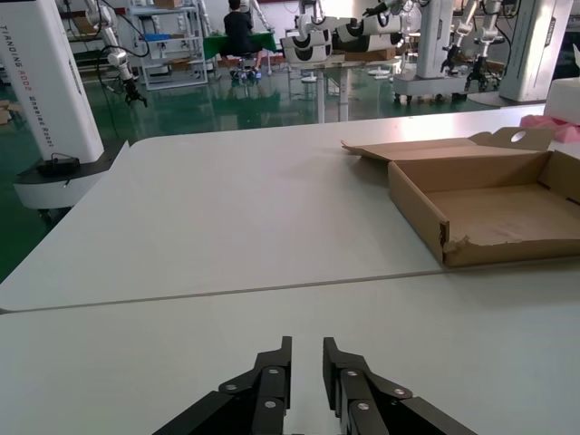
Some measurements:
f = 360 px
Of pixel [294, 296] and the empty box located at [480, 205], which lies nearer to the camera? pixel [294, 296]
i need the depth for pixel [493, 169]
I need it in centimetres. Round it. 50 cm
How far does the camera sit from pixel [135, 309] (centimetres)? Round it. 34 cm
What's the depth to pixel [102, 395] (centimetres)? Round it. 26 cm
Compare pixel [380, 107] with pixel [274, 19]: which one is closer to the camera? pixel [380, 107]
